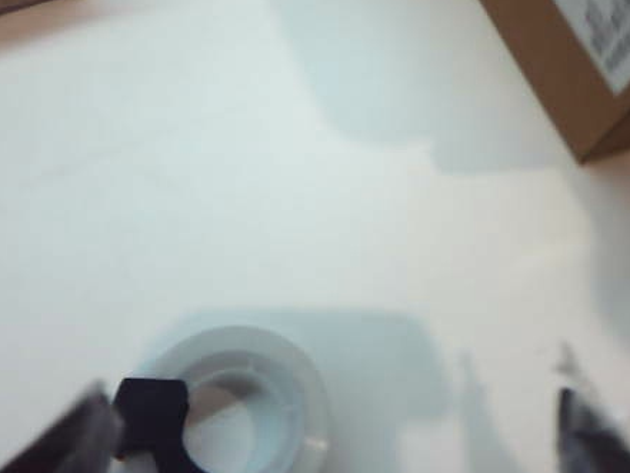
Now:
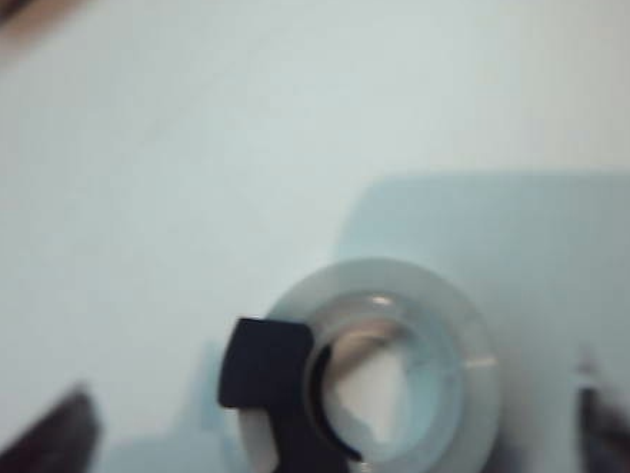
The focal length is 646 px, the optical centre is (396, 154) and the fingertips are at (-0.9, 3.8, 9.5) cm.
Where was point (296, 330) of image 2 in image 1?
[174, 385]
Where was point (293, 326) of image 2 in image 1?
[171, 382]
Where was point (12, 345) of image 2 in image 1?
out of view
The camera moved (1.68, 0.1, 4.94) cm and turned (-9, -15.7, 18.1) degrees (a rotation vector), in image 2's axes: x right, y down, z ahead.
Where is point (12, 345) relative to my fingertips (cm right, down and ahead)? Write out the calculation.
Same point in image 1: out of view, so can't triangulate
Estimated depth ≈ 14.4 cm
Right of the camera = (x − centre x) × depth / focal length = (12 − 396) × 14.4 / 646 = -8.6 cm
Down from the camera = (y − centre y) × depth / focal length = (345 − 154) × 14.4 / 646 = 4.3 cm
Offset = (right, down, depth) − fingertips = (-8.6, 4.3, 14.4) − (-0.9, 3.8, 9.5) = (-7.7, 0.5, 4.9) cm
Would the fingertips close on that exact spot? no
